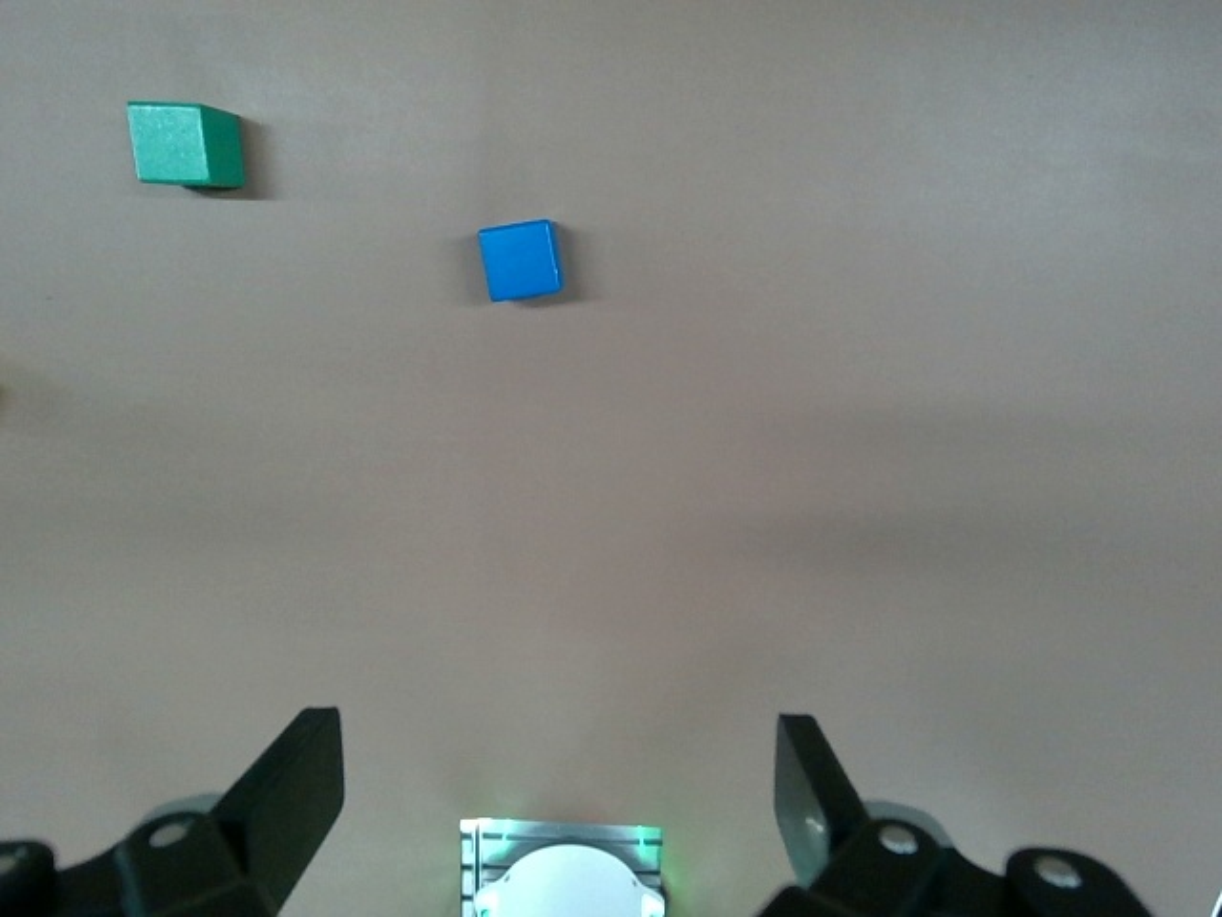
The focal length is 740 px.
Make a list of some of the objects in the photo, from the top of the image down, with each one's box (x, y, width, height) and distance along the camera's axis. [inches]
- green cube: [128, 101, 116, 88], 18.9 in
- blue cube: [477, 220, 86, 82], 20.1 in

